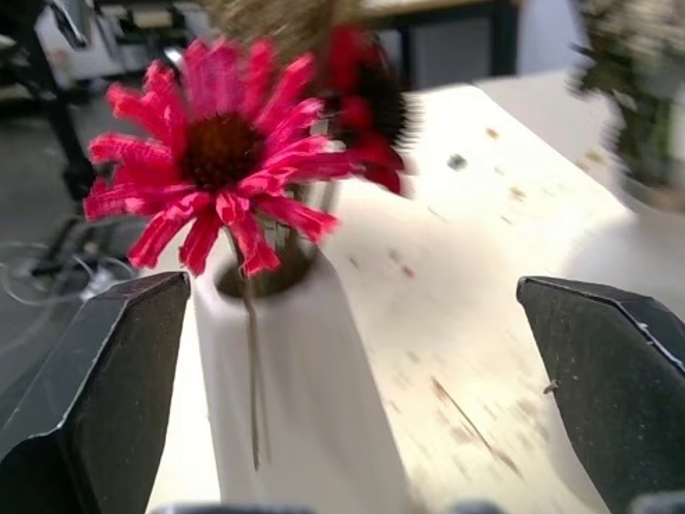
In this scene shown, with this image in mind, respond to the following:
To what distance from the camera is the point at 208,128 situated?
114mm

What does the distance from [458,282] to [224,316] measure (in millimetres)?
252

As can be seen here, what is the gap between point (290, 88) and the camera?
0.372ft

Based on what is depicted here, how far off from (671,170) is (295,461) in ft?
0.502

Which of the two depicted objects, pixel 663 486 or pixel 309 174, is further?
pixel 309 174

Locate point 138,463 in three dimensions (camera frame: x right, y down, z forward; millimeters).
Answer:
(-27, 28, 72)

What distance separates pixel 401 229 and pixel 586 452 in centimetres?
37.4

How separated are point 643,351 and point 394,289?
1.032 ft

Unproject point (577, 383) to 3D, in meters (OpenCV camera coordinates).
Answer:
(0.037, 0.020, 0.088)

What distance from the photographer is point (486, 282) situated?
38.7cm

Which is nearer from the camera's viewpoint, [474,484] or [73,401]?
[73,401]

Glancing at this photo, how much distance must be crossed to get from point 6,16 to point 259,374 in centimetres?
33.7

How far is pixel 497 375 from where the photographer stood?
311mm

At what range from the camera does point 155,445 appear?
81 millimetres

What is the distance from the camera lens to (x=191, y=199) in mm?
109

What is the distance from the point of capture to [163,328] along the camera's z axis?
89 millimetres

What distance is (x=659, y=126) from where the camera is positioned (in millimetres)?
172

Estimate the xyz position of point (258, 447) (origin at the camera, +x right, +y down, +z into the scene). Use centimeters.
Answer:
(-2.7, 6.1, 17.6)

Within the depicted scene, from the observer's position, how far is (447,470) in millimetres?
265

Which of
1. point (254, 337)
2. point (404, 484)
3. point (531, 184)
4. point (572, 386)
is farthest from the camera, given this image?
point (531, 184)

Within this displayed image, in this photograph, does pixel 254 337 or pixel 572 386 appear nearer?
pixel 572 386

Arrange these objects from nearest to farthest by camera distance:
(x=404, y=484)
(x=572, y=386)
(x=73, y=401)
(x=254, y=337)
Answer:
(x=73, y=401) < (x=572, y=386) < (x=254, y=337) < (x=404, y=484)

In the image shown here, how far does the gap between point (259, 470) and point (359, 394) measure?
41 millimetres
